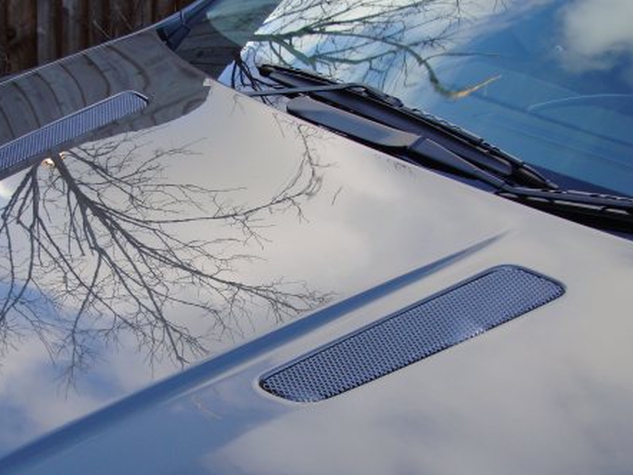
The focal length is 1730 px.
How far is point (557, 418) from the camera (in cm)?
176.1
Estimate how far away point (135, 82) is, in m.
2.420
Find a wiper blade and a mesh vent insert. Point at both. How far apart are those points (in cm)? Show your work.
Wiper blade: at (408, 122), depth ≈ 224.7 cm
Mesh vent insert: at (414, 335), depth ≈ 187.1 cm
Offset in the image plane ≈ 28.6 cm
Depth offset = 224.7 - 187.1 = 37.6 cm
Distance = √(offset in the image plane² + depth offset²) = √(28.6² + 37.6²) = 47.2 cm
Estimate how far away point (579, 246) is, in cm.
197.8
